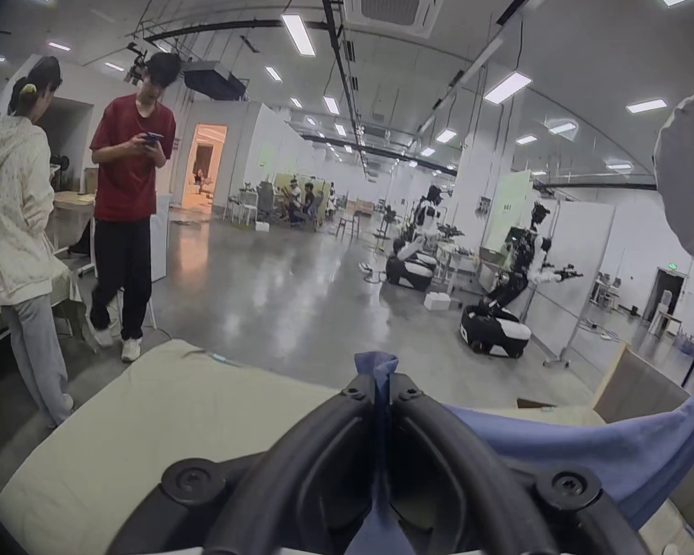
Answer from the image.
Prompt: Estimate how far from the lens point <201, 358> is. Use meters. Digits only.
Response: 0.885

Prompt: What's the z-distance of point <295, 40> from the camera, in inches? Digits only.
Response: 117.7

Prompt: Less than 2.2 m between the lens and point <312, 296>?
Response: No

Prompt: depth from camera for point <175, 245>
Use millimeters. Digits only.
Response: 3476

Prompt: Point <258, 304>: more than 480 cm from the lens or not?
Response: No

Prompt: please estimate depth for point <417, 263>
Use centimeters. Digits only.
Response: 409.5

